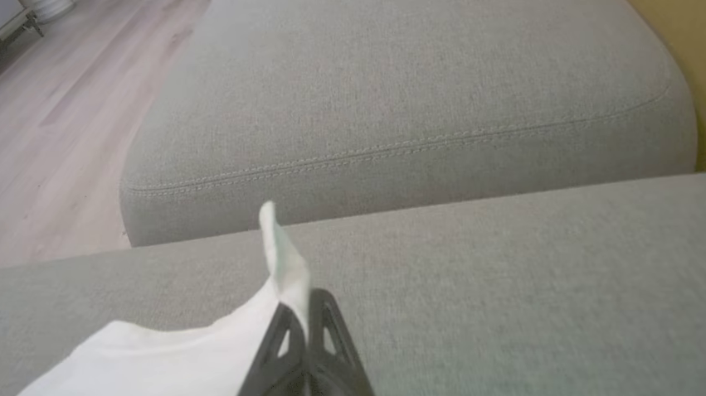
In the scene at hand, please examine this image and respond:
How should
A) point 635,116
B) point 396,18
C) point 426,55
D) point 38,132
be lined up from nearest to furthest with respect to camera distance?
point 635,116 < point 426,55 < point 396,18 < point 38,132

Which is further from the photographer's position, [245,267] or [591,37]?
[591,37]

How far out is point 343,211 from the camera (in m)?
0.38

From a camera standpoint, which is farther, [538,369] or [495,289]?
[495,289]

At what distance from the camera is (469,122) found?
0.36 m

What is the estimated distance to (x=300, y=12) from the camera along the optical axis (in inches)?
20.46

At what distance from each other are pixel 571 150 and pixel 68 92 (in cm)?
186.3

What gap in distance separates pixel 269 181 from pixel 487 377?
27.0 cm

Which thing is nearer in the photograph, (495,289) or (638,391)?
(638,391)

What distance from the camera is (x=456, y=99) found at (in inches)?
14.45

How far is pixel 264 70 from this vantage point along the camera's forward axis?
1.475ft

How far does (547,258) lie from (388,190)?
176 mm

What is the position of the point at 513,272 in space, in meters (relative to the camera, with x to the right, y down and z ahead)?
(0.077, 0.037, 0.206)

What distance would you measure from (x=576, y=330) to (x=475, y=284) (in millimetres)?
46

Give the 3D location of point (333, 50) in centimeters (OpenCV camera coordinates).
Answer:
(-2.2, -14.6, 44.1)

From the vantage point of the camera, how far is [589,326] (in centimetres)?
17.7

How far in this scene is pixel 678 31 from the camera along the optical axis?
0.42 metres

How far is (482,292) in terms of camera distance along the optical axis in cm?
19.9

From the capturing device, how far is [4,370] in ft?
0.67

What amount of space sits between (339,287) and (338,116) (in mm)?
206

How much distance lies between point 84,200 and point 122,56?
978 millimetres

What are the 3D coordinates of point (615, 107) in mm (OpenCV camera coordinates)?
(200, -67, 352)

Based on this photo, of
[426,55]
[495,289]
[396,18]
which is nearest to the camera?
[495,289]
